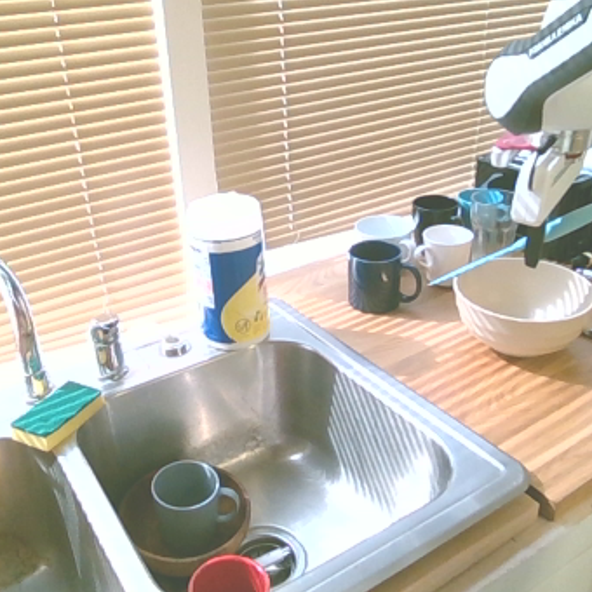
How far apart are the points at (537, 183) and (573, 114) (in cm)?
11.6
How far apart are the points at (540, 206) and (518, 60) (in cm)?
19.9
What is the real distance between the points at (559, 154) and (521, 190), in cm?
6.9
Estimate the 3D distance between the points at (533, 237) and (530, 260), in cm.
3.9
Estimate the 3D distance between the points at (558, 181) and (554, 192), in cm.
1.4
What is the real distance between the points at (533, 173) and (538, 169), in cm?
0.9
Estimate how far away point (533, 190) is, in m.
0.813
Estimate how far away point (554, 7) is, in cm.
78.0
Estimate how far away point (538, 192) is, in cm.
81.0
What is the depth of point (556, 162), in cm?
82.1
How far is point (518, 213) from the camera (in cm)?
83.3
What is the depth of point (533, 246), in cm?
92.5
